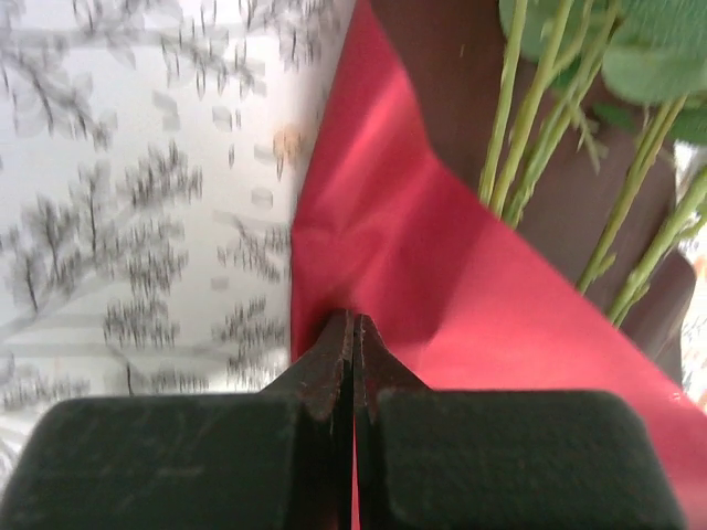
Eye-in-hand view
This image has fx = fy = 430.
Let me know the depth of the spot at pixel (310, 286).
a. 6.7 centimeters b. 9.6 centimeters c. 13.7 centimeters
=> c. 13.7 centimeters
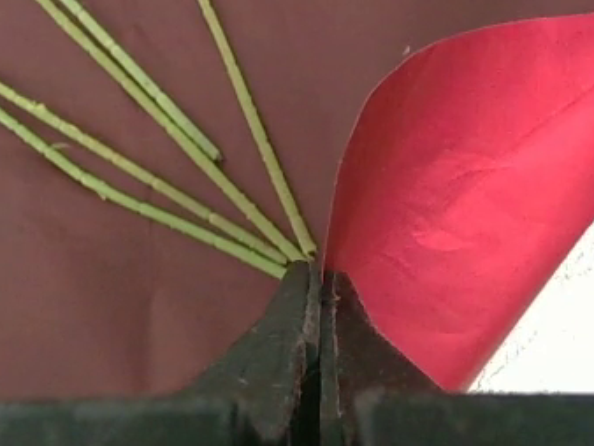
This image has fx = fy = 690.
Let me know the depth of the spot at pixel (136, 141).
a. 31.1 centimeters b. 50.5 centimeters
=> a. 31.1 centimeters
